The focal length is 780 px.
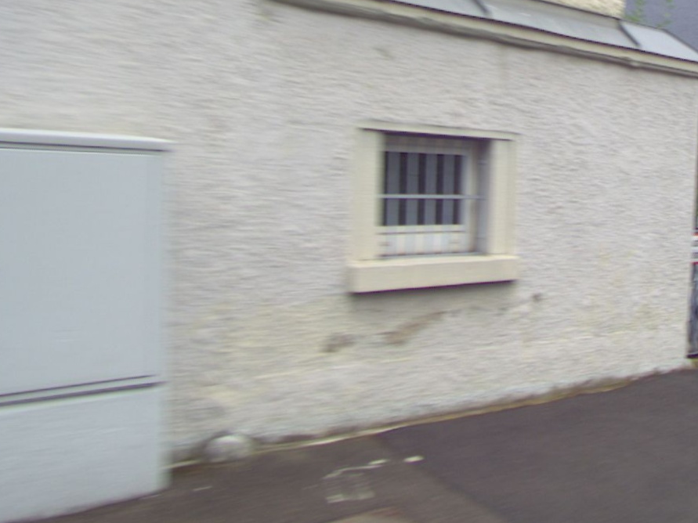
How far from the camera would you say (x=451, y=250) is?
464cm

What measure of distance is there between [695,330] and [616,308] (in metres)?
1.29

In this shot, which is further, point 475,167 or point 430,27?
point 475,167

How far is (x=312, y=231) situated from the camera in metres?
4.11

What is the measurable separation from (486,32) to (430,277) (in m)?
1.44

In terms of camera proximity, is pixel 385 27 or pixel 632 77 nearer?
pixel 385 27

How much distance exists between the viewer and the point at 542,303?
494cm

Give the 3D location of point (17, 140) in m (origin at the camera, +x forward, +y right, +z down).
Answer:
(3.10, -1.19, -0.43)

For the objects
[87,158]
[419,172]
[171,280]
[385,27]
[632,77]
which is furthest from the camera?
[632,77]

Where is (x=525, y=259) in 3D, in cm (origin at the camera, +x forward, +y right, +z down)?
(484, 112, -1)

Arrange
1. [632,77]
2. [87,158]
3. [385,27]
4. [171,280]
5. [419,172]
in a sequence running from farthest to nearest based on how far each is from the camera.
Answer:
[632,77] > [419,172] > [385,27] > [171,280] > [87,158]

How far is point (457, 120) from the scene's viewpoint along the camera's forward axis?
4.48m

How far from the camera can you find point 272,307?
13.2 ft

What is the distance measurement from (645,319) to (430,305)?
1.96 m

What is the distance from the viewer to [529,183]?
479cm

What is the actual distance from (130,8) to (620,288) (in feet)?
11.7

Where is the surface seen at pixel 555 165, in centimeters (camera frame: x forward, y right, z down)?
(490, 134, -60)

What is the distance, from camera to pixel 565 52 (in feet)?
15.9

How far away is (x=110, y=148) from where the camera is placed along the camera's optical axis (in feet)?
10.7

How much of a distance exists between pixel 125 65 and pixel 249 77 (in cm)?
56

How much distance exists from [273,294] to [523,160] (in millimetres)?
1799

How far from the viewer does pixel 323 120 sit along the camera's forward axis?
4.05m

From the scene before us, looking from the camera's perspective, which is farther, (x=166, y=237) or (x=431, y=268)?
(x=431, y=268)
